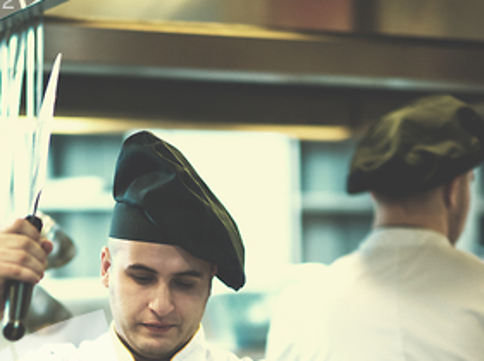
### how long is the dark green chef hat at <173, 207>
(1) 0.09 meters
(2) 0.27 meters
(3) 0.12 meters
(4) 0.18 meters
2

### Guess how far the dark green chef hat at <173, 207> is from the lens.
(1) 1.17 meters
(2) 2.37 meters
2

